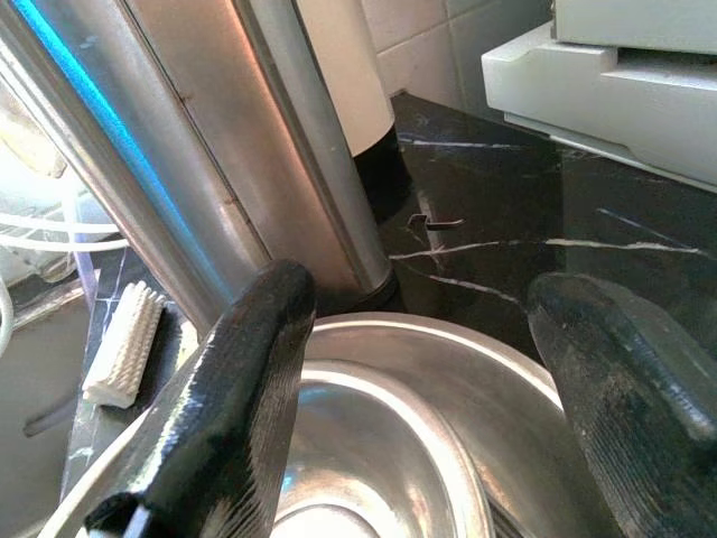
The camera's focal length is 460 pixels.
For the surface at (586, 207) versus the nested bowl near (370, 450), closer to the camera is the nested bowl near (370, 450).
For the surface at (193, 295) versus the surface at (525, 86), closer to the camera is the surface at (193, 295).
For the surface at (565, 37) versus the surface at (546, 304), closer to the camera is the surface at (546, 304).
For the surface at (306, 137) versus the surface at (588, 314), closer to the camera is the surface at (588, 314).
Between the nested bowl near (370, 450) and the surface at (588, 314), the distance is 10.8cm.
